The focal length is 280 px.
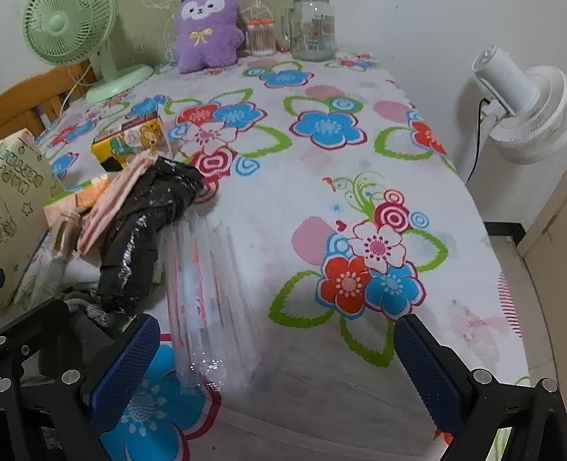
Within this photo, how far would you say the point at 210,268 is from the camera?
174mm

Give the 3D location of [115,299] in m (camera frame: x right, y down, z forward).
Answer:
(-0.099, 0.040, 0.140)

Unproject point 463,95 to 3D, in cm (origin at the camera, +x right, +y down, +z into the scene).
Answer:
(49.8, -37.4, 58.7)

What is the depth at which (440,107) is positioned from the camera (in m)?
0.629

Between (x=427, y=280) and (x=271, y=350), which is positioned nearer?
(x=271, y=350)

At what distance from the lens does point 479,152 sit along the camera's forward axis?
1.796 ft

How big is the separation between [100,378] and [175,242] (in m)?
0.120

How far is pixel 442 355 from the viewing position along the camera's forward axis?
7.5 cm

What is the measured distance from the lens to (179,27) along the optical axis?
1.398 ft

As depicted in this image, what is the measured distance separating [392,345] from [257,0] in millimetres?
668

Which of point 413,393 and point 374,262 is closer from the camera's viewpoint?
point 413,393

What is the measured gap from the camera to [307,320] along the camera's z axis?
0.152m

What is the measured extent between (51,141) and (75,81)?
0.322m

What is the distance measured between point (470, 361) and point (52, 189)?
0.380m

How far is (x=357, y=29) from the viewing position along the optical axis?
503 mm

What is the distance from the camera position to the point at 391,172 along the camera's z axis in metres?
0.230

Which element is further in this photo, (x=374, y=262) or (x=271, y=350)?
(x=374, y=262)
